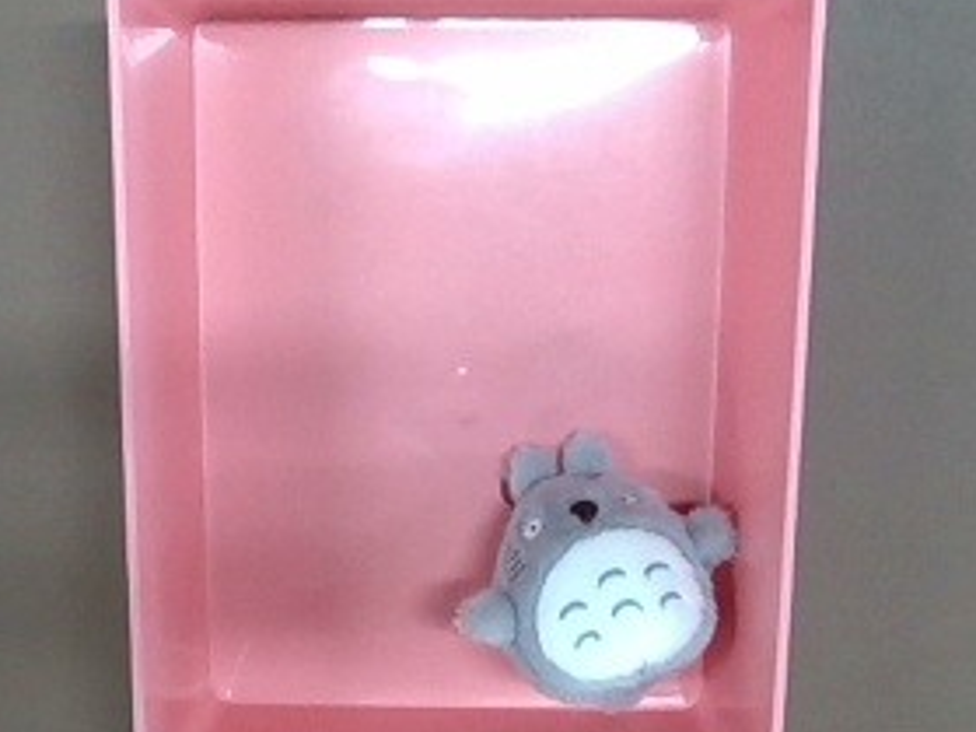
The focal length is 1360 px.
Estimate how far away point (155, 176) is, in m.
0.506
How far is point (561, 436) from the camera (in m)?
0.578
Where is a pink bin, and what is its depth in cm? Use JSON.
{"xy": [453, 208], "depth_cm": 56.1}
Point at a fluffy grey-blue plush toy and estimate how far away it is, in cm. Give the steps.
Location: (603, 597)
Opposite edges: (500, 542), (716, 613)
Apparent span = sqrt((716 - 500)^2 + (613 - 542)^2) = 227 px
Actual span ≈ 8.9 cm
Distance from the camera = focal length * actual span / apparent span = 1360 * 8.9 / 227 = 53.3 cm
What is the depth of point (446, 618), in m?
0.596
